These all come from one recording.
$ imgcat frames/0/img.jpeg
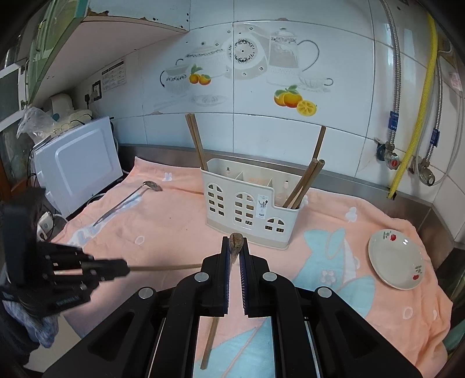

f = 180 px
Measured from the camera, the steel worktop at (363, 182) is 36.0 centimetres away.
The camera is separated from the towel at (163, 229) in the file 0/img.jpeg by 39.5 centimetres.
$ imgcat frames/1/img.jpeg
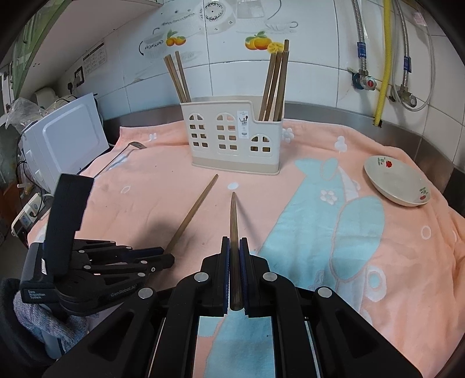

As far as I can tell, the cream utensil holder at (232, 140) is 31.7 centimetres from the camera.
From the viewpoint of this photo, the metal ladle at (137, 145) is 46.6 centimetres away.
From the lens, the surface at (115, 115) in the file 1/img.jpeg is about 54.7 centimetres away.
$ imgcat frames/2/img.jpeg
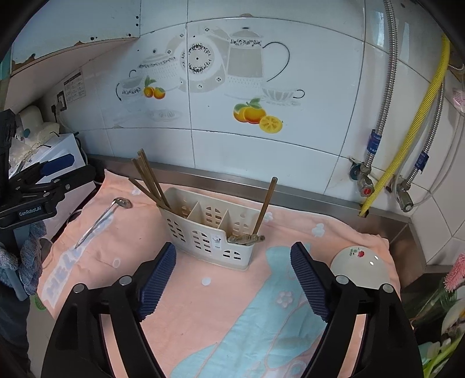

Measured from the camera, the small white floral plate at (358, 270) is 34.4 centimetres away.
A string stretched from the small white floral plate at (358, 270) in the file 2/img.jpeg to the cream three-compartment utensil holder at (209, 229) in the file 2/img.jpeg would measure 38.8 centimetres.
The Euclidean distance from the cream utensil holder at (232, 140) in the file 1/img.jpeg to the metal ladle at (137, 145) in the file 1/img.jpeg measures 32.4 centimetres.
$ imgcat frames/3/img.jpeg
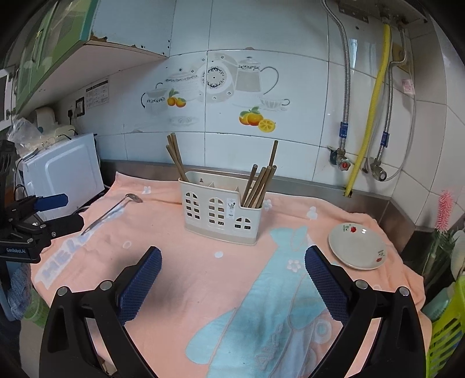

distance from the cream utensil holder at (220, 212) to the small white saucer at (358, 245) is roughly 39.3 centimetres
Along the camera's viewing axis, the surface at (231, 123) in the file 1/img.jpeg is 29.7 centimetres out.
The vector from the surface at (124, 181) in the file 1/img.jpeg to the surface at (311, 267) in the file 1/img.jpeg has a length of 41.5 centimetres.
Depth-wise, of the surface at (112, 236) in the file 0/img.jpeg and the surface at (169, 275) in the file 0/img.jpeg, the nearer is the surface at (169, 275) in the file 0/img.jpeg.
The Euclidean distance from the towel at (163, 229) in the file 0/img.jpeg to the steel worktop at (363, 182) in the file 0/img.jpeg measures 50.5 centimetres.
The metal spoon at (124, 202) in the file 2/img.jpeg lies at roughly 48.0 centimetres from the camera.
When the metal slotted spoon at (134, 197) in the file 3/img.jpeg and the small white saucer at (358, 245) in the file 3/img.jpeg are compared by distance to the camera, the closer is the small white saucer.
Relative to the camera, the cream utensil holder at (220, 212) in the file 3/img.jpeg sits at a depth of 39.5 centimetres.
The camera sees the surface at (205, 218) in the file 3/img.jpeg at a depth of 41.7 centimetres.
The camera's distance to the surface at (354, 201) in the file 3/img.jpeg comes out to 46.5 centimetres.
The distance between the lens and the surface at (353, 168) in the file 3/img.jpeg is 43.7 centimetres.
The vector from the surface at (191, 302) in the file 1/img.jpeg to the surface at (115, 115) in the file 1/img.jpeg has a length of 75.6 centimetres.
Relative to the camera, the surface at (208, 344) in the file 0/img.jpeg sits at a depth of 19.7 centimetres.
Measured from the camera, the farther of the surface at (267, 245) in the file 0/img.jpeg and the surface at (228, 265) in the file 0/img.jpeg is the surface at (267, 245) in the file 0/img.jpeg.
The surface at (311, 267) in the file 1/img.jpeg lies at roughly 18.9 centimetres from the camera.
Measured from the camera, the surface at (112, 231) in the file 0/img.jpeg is 37.2 centimetres away.
